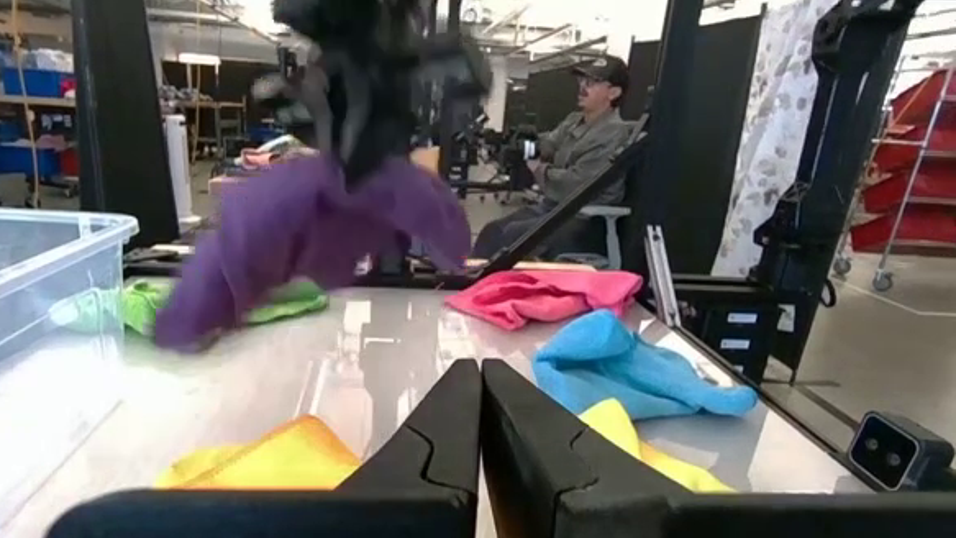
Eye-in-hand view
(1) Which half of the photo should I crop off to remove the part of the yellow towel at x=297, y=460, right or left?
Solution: Left
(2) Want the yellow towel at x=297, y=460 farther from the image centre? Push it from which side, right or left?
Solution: Right
